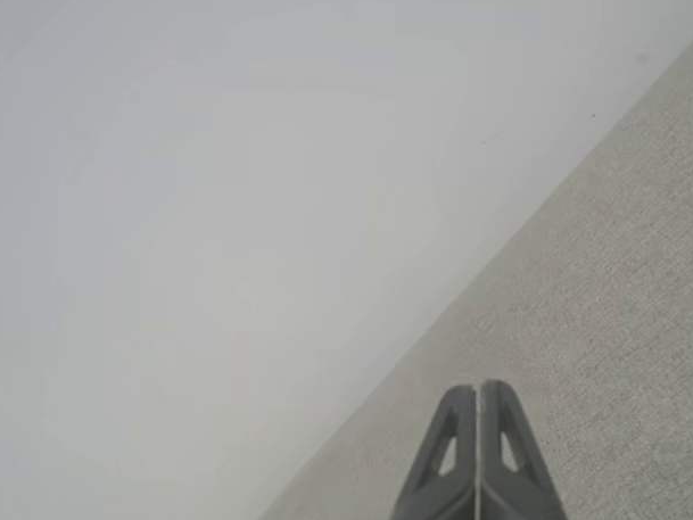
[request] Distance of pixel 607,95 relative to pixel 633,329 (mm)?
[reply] 380 millimeters
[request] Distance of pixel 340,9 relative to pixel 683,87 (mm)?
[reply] 283 millimeters
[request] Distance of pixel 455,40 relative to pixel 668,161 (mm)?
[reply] 267 millimeters
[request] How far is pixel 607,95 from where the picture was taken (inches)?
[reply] 20.5 inches
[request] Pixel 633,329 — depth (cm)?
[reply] 22.0 centimeters
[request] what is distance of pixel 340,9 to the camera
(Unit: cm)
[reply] 48.1 centimeters
